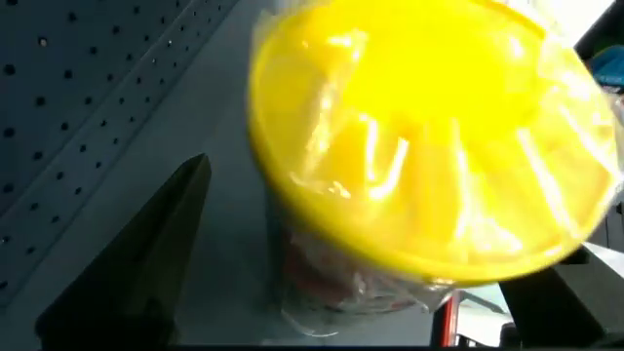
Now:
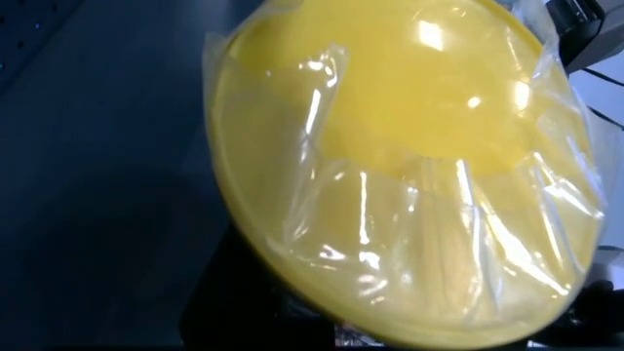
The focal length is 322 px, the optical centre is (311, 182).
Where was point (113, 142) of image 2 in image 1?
[207, 227]
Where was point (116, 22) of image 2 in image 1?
[211, 100]
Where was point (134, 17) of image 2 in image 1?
[227, 94]
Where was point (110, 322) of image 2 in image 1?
out of view
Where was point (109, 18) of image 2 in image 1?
[205, 95]
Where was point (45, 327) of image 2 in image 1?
out of view
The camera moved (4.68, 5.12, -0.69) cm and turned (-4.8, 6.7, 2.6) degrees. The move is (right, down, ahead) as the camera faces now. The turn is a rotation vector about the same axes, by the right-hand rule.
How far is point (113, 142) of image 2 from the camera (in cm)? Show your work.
Same point in image 1: (207, 227)
Lens distortion: small
With the camera's turn undone = (207, 227) rotated by (4.8, -6.7, -2.6) degrees = (166, 207)
Parallax in y = 207 − 142 = 65 px
Pixels from centre = 207 − 182 = 25 px
Depth = (focal length × move down − pixels from centre × move ahead) ÷ parallax = (322 × 5.12 − 25 × (-0.69)) ÷ 65 = (1648.64 − (-17.25)) ÷ 65 = 1665.89 ÷ 65 = 25.6 cm
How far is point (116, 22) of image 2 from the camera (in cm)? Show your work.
Same point in image 1: (211, 100)
Lens distortion: small
With the camera's turn undone = (211, 100) rotated by (4.8, -6.7, -2.6) degrees = (160, 72)
Parallax in y = 72 − 22 = 50 px
Pixels from centre = 72 − 182 = -110 px
Depth = (focal length × move down − pixels from centre × move ahead) ÷ parallax = (322 × 5.12 − (-110) × (-0.69)) ÷ 50 = (1648.64 − 75.9) ÷ 50 = 1572.74 ÷ 50 = 31.5 cm
